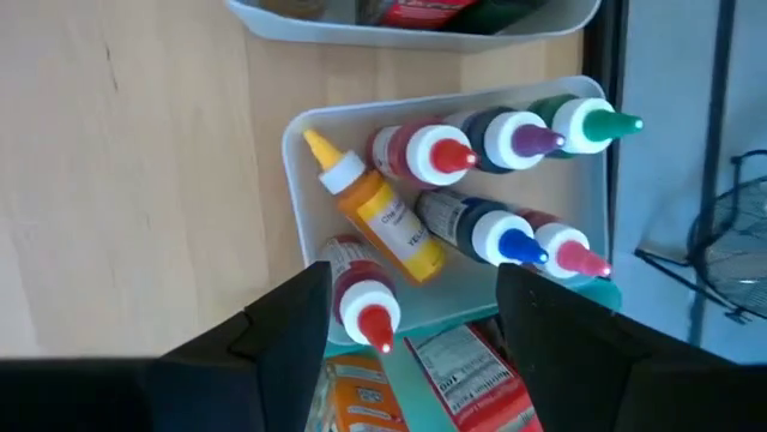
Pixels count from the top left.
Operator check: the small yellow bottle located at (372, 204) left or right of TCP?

Left, I think.

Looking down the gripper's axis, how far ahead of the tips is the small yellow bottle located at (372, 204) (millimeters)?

Around 127 mm forward.

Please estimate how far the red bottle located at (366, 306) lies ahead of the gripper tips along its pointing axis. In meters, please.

Roughly 0.06 m.

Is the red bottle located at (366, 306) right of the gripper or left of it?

I'm going with left.

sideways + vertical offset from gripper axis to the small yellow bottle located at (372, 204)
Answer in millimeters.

Move the gripper 17 mm left and 22 mm down.

